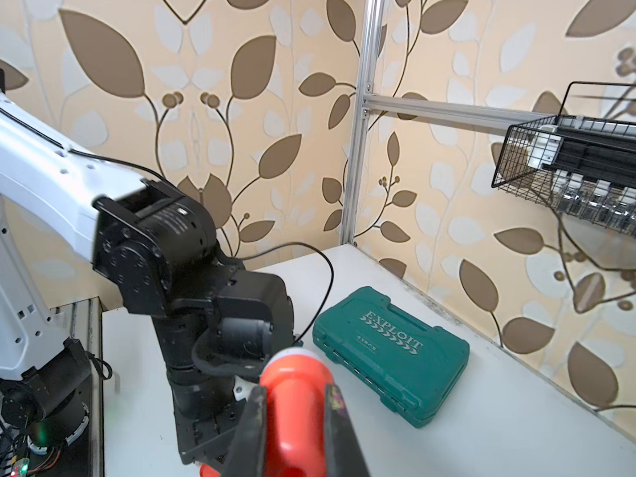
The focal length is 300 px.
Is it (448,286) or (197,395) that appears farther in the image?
(448,286)

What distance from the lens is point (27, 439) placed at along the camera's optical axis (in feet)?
1.246

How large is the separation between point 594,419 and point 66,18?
1.071 metres

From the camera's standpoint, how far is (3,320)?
0.300 meters

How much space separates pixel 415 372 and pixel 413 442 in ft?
0.307

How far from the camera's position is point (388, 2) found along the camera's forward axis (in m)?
0.754

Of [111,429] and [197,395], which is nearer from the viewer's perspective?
[197,395]

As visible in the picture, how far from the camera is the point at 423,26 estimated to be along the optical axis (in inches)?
27.09

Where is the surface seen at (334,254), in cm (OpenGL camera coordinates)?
(4.8, -4.6, -94.8)

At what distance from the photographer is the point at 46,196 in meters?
0.204

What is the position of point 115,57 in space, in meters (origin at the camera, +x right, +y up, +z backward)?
(-0.377, 0.314, -0.525)

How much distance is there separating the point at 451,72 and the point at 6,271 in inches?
31.37

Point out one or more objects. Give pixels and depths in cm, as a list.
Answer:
- orange-red plastic stamp (293, 438): 7.4 cm

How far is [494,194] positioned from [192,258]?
0.602m

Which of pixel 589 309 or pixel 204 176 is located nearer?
pixel 589 309

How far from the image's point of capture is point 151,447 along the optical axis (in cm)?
41.8

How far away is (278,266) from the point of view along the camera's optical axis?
2.820ft

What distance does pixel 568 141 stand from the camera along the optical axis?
405mm
